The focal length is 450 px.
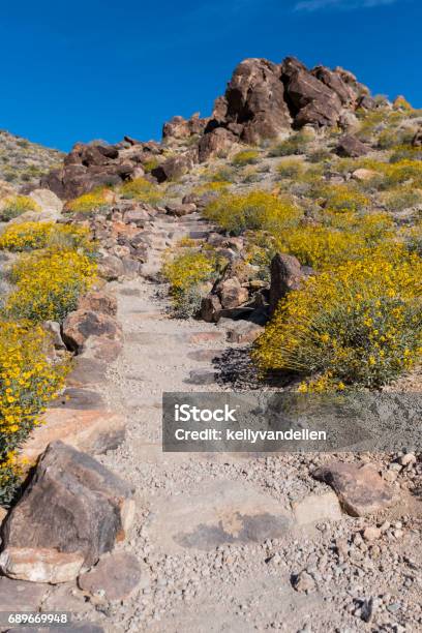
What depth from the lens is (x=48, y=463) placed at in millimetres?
3613

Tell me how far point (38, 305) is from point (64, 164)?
2720cm

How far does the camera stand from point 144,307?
398 inches

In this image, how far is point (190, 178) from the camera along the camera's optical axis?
27.4 meters

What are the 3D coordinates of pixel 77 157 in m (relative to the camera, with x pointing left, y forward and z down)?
(9.57, 32.16, -11.35)

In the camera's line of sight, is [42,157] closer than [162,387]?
No

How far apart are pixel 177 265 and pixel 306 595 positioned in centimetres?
948

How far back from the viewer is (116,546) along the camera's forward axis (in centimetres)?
348

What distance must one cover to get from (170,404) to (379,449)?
261cm

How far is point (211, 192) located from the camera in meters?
22.2

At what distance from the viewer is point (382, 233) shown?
464 inches

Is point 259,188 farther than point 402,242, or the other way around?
point 259,188

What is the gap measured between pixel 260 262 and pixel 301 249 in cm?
135

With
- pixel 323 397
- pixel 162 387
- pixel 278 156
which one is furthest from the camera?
pixel 278 156

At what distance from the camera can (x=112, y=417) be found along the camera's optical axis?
4797mm

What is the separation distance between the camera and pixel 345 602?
9.61 feet

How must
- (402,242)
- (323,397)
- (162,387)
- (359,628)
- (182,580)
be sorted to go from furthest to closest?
1. (402,242)
2. (162,387)
3. (323,397)
4. (182,580)
5. (359,628)

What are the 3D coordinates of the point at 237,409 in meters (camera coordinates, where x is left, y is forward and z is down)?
(-0.32, 5.52, 1.14)

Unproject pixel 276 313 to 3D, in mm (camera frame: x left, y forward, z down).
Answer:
(-994, 6812, -39)

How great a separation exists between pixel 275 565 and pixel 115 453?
205cm

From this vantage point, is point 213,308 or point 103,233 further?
point 103,233

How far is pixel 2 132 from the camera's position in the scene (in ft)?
175

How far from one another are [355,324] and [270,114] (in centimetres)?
3114
